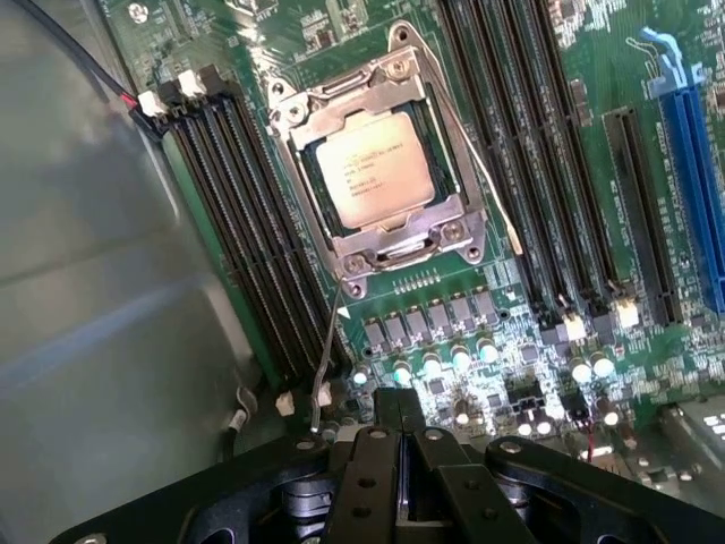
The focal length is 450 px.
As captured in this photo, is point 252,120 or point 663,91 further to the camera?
point 252,120

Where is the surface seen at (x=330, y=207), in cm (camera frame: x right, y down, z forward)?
(-1.4, -3.1, 20.3)

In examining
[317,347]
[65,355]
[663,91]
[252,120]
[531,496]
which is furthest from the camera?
[317,347]

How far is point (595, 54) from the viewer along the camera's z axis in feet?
0.558

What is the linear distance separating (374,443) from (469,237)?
4.46 inches

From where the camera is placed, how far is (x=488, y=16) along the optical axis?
17.0 centimetres

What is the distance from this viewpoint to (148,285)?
7.06 inches

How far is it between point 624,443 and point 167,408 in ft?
0.656

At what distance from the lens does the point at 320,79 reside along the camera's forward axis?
0.189 meters

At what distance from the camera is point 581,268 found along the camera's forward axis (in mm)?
189

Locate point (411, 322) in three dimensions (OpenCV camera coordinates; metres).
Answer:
(0.023, 0.021, 0.207)

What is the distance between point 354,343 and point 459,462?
0.422ft

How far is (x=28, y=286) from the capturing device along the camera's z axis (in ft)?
0.432

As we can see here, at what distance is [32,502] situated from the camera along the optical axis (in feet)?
0.378

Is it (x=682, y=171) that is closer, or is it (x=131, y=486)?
(x=131, y=486)

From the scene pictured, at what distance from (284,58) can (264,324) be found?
123mm

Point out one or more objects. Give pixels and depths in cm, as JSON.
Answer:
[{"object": "cpu", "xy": [374, 171], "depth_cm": 18.9}, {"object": "metal bracket", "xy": [407, 232], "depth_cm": 19.3}]

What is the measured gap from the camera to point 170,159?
20.8 cm
